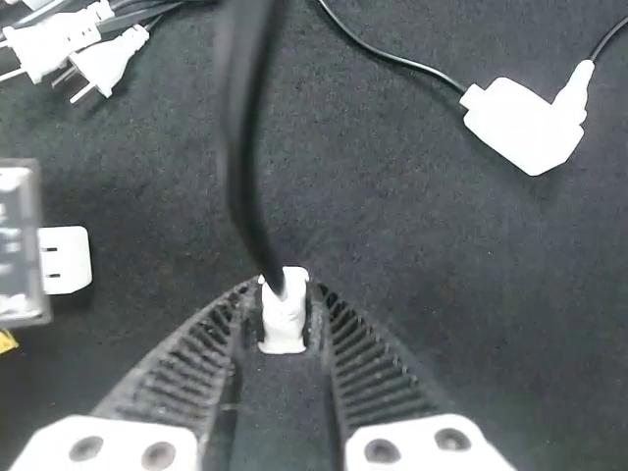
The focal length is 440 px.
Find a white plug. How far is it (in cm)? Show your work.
Location: (283, 330)
Endpoints: (263, 310), (305, 310)
Span in pixels = 305 - 263 = 42 px
Real span ~ 1.2 cm
Depth = focal length * real span / span in pixels = 440 * 1.2 / 42 = 12.6 cm
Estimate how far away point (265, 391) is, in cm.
22.0
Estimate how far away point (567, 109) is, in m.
0.216
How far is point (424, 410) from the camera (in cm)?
8.4
